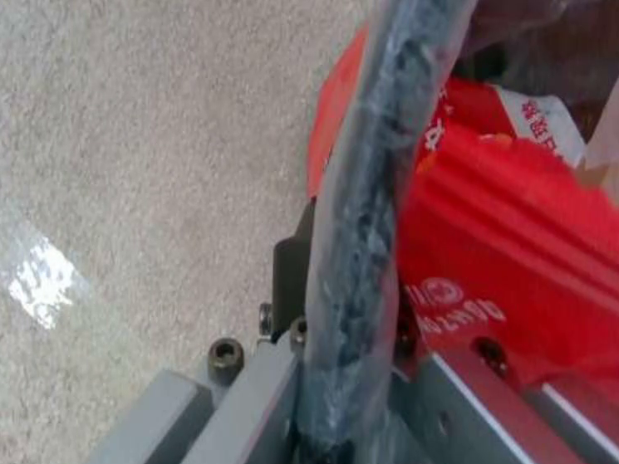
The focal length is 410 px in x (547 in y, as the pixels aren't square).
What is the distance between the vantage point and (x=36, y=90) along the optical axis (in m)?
0.283

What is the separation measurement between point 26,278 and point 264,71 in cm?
21.8

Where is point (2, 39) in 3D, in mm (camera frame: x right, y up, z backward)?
(-221, 104, -276)

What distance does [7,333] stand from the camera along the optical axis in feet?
0.982

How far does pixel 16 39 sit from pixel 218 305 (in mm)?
207

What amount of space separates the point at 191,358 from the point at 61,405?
0.106 m

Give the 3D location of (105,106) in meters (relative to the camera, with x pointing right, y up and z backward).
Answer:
(-0.152, 0.070, -0.292)

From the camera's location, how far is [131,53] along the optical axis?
0.291 meters

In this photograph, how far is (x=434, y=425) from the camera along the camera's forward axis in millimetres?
92

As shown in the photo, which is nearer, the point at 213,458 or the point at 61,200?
the point at 213,458

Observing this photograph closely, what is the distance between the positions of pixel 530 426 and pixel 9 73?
347 mm

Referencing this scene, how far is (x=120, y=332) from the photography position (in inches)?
12.33

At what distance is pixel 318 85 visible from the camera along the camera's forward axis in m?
0.319

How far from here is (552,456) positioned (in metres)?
0.069

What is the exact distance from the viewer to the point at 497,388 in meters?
0.084

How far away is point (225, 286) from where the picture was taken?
1.056 ft

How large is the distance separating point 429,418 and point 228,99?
0.254 meters

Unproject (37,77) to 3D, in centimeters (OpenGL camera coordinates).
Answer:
(-19.8, 8.5, -28.2)

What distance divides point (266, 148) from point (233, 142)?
2.6cm

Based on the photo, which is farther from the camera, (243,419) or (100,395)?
(100,395)

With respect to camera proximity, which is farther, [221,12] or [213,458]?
[221,12]
